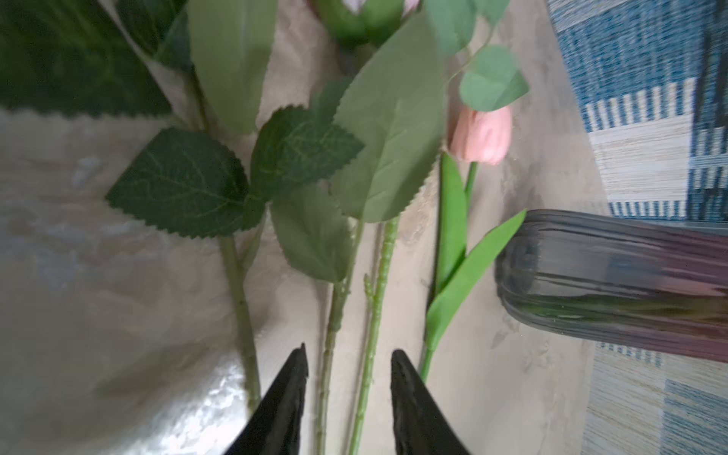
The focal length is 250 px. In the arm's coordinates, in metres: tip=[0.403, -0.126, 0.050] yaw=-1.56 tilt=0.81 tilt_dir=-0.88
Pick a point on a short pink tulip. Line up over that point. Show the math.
Short pink tulip: pixel (482, 135)
Going straight down, the gripper lands at: (313, 338)
Offset right in the picture ~ 0.097 m
Offset up in the picture ~ 0.098 m
Picture right, in the arm's axes = (cos(yaw), sin(yaw)) = (cos(-1.56), sin(-1.56)) = (0.011, -1.000)
Picture up, in the arm's axes = (-sin(yaw), cos(yaw)) = (1.000, 0.011)
Move = offset right * picture right + offset up * picture up = 0.097 * (0.011, -1.000) + 0.098 * (1.000, 0.011) = (0.099, -0.096) m
Goal = tip + move = (0.403, -0.126) + (0.099, -0.096) = (0.502, -0.222) m
Length of the move = sqrt(0.099**2 + (-0.096)**2) = 0.138 m
Lined up to begin with (within 0.02 m)? 0.138 >= 0.02, so no
